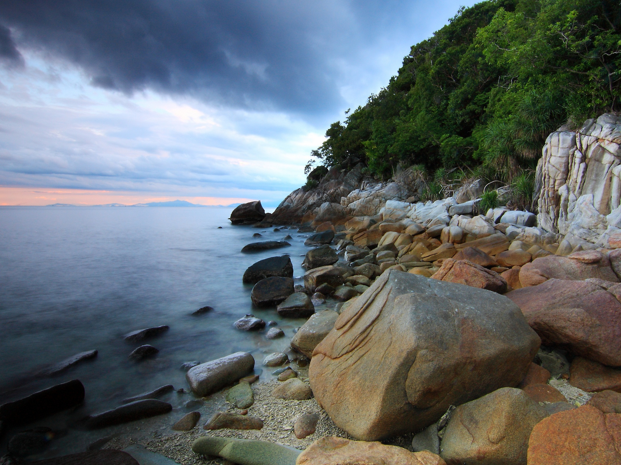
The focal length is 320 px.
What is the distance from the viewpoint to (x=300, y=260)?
1439 centimetres

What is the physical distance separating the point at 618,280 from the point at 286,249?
13952 millimetres

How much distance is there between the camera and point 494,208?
469 inches

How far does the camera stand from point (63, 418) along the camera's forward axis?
402 centimetres

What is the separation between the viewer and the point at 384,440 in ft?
9.11

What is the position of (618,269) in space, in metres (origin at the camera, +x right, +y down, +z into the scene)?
(5.25, 0.63, 5.05)

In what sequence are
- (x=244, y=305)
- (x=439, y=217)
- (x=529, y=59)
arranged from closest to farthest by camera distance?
(x=244, y=305)
(x=529, y=59)
(x=439, y=217)

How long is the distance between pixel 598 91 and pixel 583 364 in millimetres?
9945

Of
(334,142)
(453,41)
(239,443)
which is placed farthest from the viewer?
(334,142)

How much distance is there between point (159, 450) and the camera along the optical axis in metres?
3.23

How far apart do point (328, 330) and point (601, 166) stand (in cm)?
894

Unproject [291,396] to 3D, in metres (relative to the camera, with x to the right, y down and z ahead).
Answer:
(-0.21, 1.98, 3.84)

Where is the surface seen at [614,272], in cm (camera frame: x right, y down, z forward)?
(519, 68, 506)

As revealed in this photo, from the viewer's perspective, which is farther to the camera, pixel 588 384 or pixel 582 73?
pixel 582 73

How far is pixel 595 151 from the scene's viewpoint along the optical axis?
8.35 metres

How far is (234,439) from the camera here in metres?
2.91

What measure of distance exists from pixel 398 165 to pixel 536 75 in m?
16.6

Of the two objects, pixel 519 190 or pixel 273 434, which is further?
pixel 519 190

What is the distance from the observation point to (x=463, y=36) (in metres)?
23.7

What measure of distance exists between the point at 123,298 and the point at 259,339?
19.4ft

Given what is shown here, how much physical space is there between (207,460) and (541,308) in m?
4.09

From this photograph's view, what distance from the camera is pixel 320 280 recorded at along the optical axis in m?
8.63

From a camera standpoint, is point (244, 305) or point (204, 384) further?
point (244, 305)
